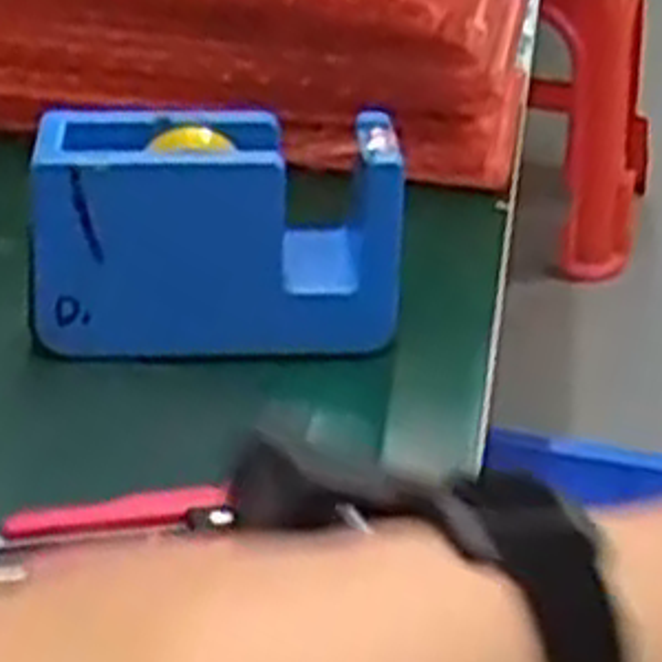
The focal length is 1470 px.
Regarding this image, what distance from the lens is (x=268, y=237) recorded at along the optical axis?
507 mm

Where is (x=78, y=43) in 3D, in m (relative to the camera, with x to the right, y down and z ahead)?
(-0.111, -0.127, 0.638)

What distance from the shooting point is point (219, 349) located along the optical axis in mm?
524

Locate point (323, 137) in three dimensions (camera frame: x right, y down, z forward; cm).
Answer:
(-0.3, -8.6, 65.2)

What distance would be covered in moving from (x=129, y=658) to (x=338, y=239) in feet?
1.034

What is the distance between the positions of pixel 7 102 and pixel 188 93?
0.085m

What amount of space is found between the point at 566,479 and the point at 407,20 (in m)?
0.584

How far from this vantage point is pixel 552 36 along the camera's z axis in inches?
81.99

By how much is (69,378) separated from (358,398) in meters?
0.102

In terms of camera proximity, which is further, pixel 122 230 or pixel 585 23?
pixel 585 23

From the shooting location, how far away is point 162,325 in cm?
51.7

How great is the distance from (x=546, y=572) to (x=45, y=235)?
0.877 ft

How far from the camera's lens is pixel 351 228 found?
0.559 meters

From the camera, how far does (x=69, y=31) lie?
63.6 centimetres

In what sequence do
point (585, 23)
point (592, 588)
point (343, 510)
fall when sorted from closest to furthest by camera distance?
point (592, 588)
point (343, 510)
point (585, 23)

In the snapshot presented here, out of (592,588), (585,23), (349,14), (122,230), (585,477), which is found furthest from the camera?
(585,23)

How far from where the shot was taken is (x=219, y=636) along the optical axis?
262 millimetres

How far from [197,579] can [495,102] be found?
39.0 centimetres

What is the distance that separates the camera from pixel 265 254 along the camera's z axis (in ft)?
1.674

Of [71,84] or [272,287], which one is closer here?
[272,287]

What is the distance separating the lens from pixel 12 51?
648mm

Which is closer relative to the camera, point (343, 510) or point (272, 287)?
point (343, 510)

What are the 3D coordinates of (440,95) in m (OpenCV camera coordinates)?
(0.046, -0.099, 0.616)
